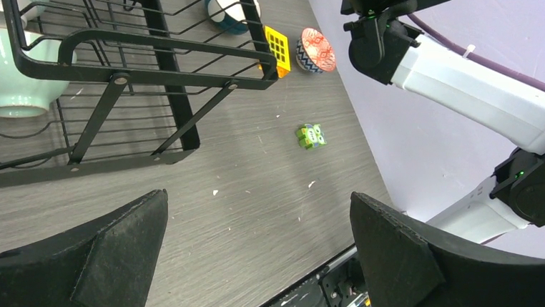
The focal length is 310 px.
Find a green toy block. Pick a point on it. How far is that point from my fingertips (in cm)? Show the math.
Where the fingertips would meet: at (257, 196), depth ≈ 14.9 cm
Green toy block: at (310, 135), depth ≈ 66.9 cm
Forward = object depth - fingertip depth = 66.9 - 14.9 = 52.0 cm
Right of the fingertips ≈ 10.6 cm
Down from the fingertips ≈ -7.0 cm
Distance = √(forward² + right² + down²) = √(52.0² + 10.6² + (-7.0)²) = 53.5 cm
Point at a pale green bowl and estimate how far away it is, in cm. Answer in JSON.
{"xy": [13, 96], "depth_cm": 29.6}
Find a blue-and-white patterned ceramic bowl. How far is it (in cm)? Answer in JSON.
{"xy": [228, 19], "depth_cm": 57.9}
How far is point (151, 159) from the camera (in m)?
0.401
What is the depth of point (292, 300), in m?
0.522
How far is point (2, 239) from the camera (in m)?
0.322
